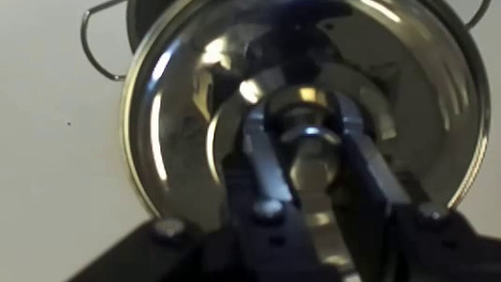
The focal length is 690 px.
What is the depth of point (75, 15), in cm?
30.8
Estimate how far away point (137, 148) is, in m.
0.20
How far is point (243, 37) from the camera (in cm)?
18.0
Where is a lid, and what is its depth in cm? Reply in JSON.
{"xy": [323, 22], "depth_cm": 17.8}
